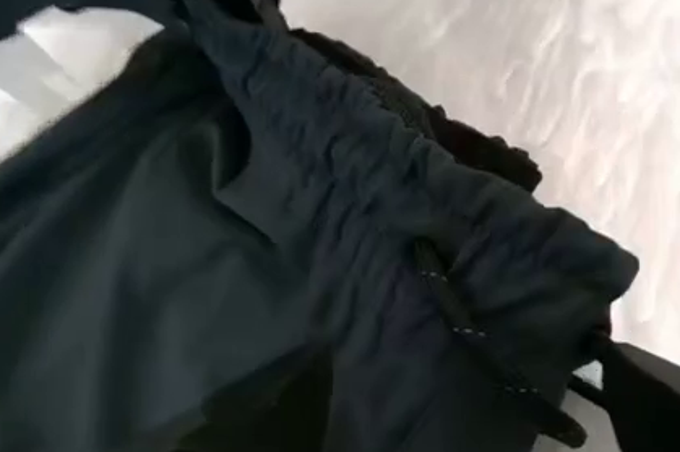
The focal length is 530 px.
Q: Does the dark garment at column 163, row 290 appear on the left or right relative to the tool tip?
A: Left.
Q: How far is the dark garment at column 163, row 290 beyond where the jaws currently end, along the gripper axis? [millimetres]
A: 97 millimetres.
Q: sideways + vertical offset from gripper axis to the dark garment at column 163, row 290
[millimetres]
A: Left: 112 millimetres, down: 24 millimetres.
